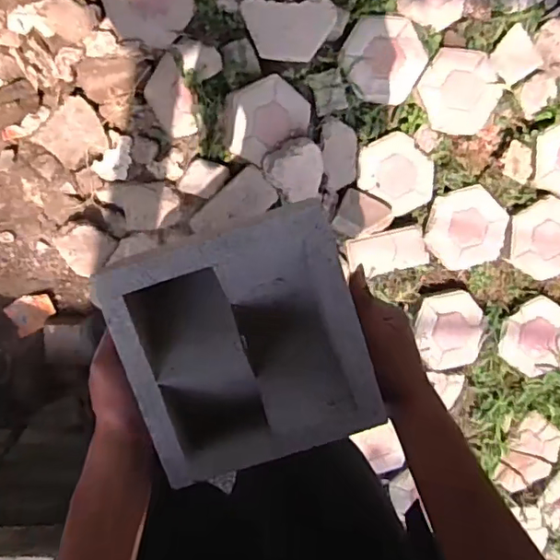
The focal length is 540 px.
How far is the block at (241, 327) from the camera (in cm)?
48.3
